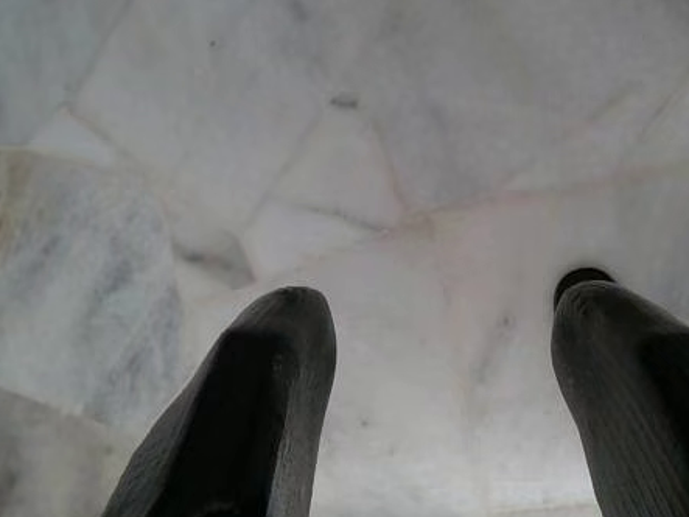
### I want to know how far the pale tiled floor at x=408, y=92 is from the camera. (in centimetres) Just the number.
71.7

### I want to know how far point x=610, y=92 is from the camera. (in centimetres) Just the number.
63.9

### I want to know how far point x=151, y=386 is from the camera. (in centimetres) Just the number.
82.8

